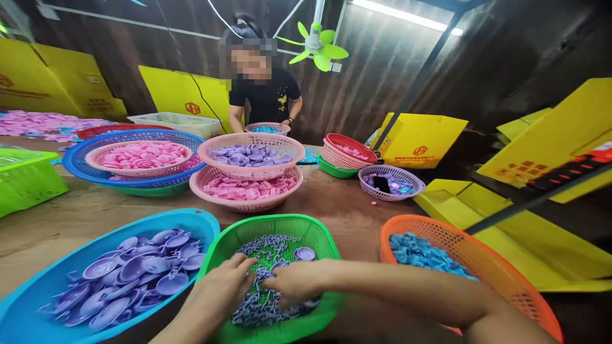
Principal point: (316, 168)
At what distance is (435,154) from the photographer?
1.790 meters

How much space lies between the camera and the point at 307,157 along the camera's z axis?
1.048 meters

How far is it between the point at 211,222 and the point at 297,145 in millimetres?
418

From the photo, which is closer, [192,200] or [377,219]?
[192,200]

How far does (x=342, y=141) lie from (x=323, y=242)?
2.338 ft

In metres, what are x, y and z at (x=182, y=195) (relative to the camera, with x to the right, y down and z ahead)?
(-0.477, 0.128, 0.541)

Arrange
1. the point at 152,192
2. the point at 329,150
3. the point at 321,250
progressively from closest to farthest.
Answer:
the point at 321,250 < the point at 152,192 < the point at 329,150

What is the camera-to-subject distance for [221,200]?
427mm

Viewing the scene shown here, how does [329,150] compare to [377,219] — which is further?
[329,150]

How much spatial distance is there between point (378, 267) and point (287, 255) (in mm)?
260

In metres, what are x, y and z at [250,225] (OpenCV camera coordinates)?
(-0.180, 0.210, 0.414)

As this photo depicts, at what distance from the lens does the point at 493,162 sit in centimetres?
104.2

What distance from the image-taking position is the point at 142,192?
1.635ft

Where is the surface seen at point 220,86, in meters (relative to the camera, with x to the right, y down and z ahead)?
(-0.692, -0.805, 1.101)

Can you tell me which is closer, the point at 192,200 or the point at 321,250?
the point at 321,250

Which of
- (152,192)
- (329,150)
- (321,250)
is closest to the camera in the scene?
(321,250)

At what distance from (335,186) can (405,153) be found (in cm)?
130.7

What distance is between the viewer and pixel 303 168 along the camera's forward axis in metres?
0.929

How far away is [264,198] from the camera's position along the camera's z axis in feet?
1.480

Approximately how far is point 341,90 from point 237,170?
6.342 feet

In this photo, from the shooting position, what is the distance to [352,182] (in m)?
0.824

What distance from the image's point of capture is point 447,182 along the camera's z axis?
1.194 metres

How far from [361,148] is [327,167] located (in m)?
0.282
